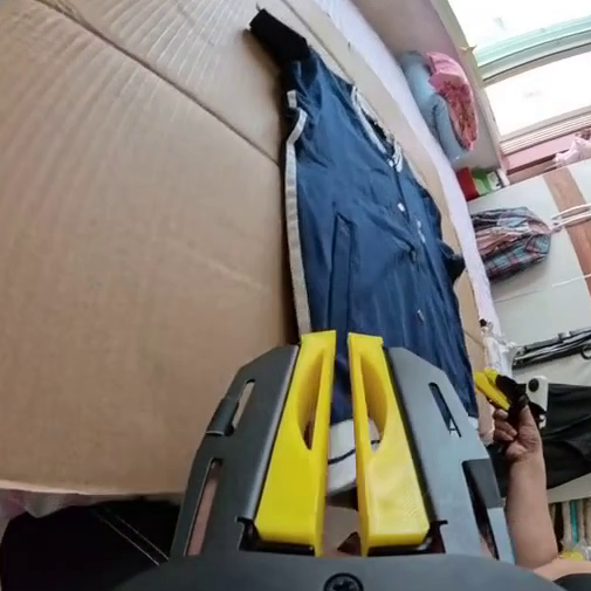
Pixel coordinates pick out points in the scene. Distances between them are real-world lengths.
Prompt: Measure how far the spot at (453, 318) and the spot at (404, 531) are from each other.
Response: Roughly 65.4 cm

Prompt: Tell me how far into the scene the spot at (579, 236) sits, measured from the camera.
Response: Roughly 182.3 cm

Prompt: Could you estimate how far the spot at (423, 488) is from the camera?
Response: Roughly 6.2 cm

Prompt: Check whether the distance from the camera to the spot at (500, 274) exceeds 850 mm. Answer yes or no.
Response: Yes

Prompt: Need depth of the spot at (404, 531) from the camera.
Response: Roughly 5.4 cm

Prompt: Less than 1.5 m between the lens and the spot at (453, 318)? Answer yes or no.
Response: Yes

